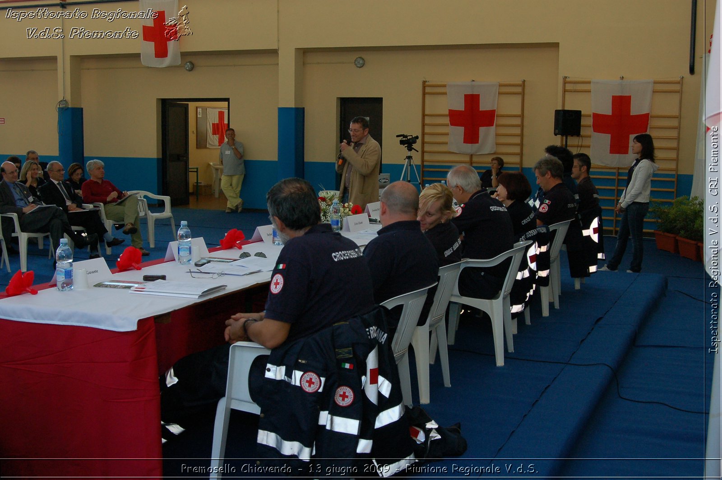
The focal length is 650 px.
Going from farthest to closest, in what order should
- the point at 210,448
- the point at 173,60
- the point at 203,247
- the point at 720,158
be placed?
the point at 173,60, the point at 203,247, the point at 210,448, the point at 720,158

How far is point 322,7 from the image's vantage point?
10.2 metres

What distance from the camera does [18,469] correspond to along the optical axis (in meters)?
2.34

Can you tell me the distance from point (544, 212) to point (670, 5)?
5.21m

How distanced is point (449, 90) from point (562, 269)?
13.3 ft

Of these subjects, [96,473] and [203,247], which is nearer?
[96,473]

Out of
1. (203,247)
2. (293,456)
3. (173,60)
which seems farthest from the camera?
(173,60)

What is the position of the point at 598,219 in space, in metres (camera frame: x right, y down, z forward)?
(2.05, -0.17, 5.65)

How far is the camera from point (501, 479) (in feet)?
7.51

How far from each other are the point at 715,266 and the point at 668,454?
1.77 meters

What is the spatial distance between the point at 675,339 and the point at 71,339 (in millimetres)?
3766

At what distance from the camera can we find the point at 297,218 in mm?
2285

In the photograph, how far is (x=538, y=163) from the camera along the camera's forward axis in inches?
199

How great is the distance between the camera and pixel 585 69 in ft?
29.5

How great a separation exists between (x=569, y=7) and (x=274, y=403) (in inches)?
331

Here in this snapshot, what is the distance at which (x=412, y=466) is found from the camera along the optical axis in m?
2.33

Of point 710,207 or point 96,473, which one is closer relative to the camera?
point 710,207

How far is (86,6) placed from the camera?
1181 centimetres

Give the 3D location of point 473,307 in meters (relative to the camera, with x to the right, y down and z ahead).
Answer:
(0.69, 0.41, 4.00)

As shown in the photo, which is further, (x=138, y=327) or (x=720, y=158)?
(x=138, y=327)

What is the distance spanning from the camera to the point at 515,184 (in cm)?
436

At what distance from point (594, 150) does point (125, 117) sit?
27.2 ft

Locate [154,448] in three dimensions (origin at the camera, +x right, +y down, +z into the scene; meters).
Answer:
(-0.68, 0.68, 2.14)
